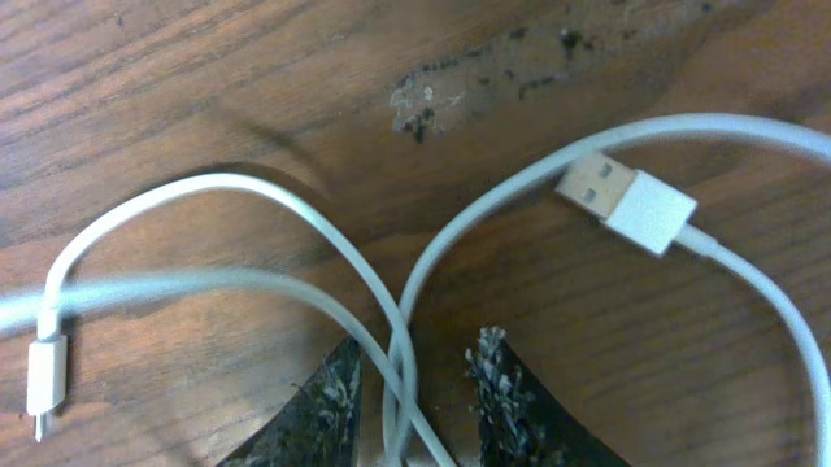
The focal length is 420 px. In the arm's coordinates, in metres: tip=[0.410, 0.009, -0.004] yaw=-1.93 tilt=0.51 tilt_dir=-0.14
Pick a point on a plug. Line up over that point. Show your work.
Plug: at (642, 208)
Spot straight below the gripper: (413, 380)
Offset right in the image ~ 0.049 m
Offset up in the image ~ 0.039 m
Image right, in the arm's axes = (cos(yaw), sin(yaw)) = (cos(-1.93), sin(-1.93)) = (-0.352, -0.936)
Image up, in the arm's axes = (-sin(yaw), cos(yaw)) = (0.936, -0.352)
Move = offset right * image right + offset up * image up = 0.049 * (-0.352, -0.936) + 0.039 * (0.936, -0.352) = (0.019, -0.060) m
Target = tip + move = (0.410, 0.009) + (0.019, -0.060) = (0.429, -0.051) m
Distance to move = sqrt(0.019**2 + (-0.060)**2) = 0.063 m
Lined up already (within 0.02 m)? 0.063 >= 0.02, so no
